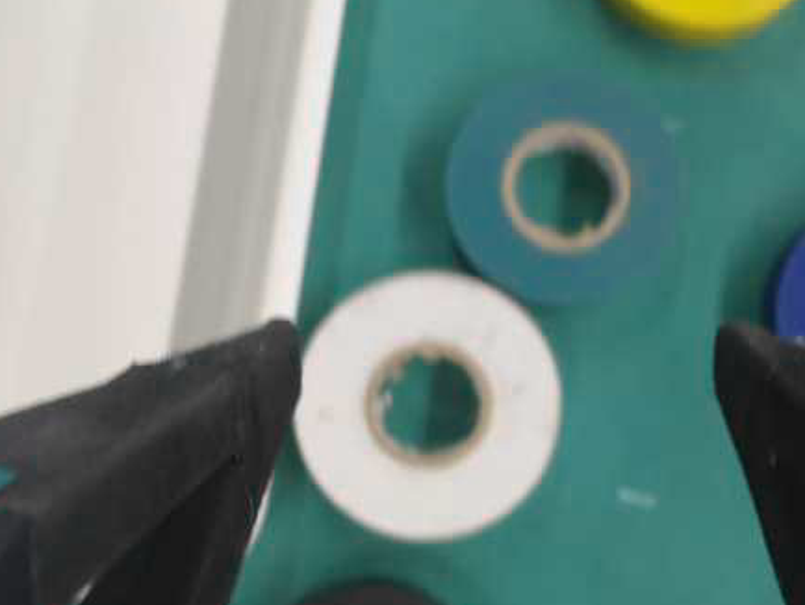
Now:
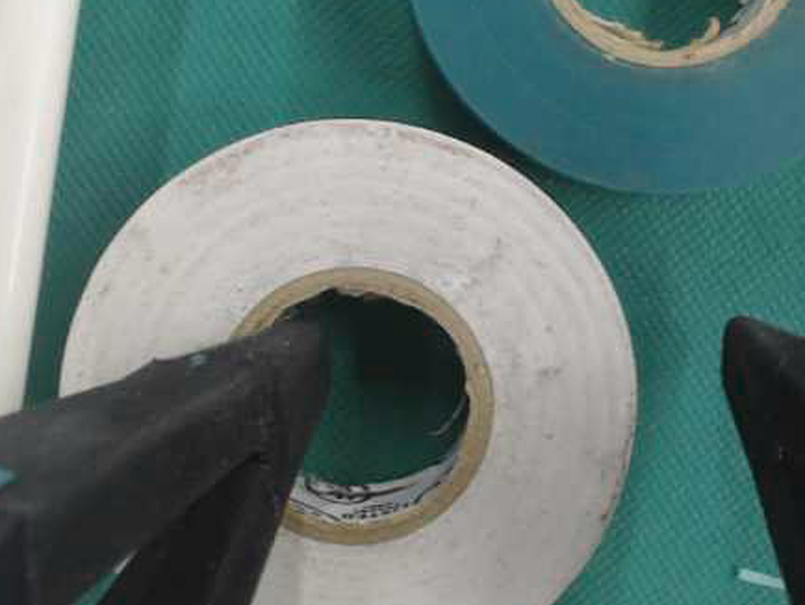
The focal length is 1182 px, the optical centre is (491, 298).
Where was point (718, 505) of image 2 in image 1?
[605, 463]
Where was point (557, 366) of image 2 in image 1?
[522, 382]
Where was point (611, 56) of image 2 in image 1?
[542, 243]
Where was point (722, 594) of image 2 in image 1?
[609, 509]
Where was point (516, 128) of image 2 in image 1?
[500, 276]
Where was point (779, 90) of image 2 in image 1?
[619, 257]
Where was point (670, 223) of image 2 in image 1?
[575, 322]
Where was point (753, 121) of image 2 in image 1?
[608, 271]
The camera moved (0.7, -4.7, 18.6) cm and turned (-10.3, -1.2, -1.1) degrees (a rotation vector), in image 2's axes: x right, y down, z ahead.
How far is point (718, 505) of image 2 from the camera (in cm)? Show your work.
Match in image 1: (605, 463)
Lens distortion: small
With the camera's turn undone = (605, 463) rotated by (10.3, 1.2, 1.1) degrees = (628, 252)
Shift in y = 252 - 505 = -253 px
Pixels from centre = 252 - 298 = -46 px
Depth = (focal length * move down - pixels from centre * move ahead) / shift = (1182 * (-4.7) - (-46) * 18.6) / (-253) = (-5555.4 - (-855.6)) / (-253) = -4699.8 / (-253) = 18.6 cm
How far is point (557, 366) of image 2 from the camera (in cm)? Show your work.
Match in image 1: (522, 382)
Lens distortion: small
With the camera's turn undone = (522, 382) rotated by (10.3, 1.2, 1.1) degrees = (547, 170)
Shift in y = 170 - 366 = -196 px
Pixels from centre = 170 - 298 = -128 px
Depth = (focal length * move down - pixels from centre * move ahead) / shift = (1182 * (-4.7) - (-128) * 18.6) / (-196) = (-5555.4 - (-2380.8)) / (-196) = -3174.6 / (-196) = 16.2 cm
